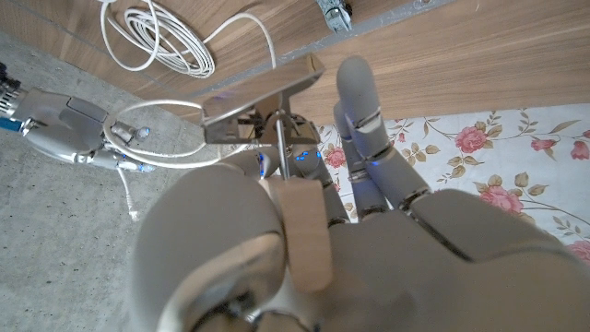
1. From where this photo was taken, how far away is the point at x=59, y=302? Use a full sentence.
Looking through the camera, the point at x=59, y=302 is about 61.8 cm away.
2. I'm wondering how far the point at x=386, y=40 is from the point at x=177, y=37. Use a full sentence.
The point at x=177, y=37 and the point at x=386, y=40 are 35.4 cm apart.
3. At what distance from the camera does the point at x=386, y=40 appear? Use a full sentence.
The picture puts the point at x=386, y=40 at a depth of 29.5 cm.
4. Assess if the point at x=230, y=17 is at a larger distance from the camera than the point at x=441, y=101. (Y/N)
N
